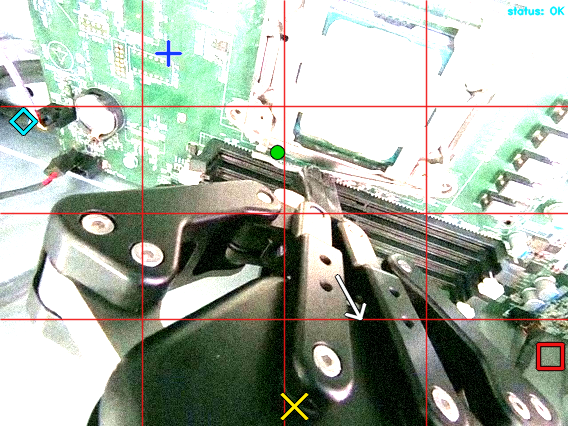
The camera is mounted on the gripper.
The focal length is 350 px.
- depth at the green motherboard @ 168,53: 14.2 centimetres
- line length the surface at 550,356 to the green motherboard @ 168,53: 23.4 centimetres
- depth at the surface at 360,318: 9.0 centimetres
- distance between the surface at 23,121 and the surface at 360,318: 22.4 centimetres
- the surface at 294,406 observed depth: 6.1 centimetres
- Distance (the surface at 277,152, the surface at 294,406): 11.2 centimetres
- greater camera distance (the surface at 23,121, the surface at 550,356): the surface at 23,121
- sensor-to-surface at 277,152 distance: 15.5 centimetres
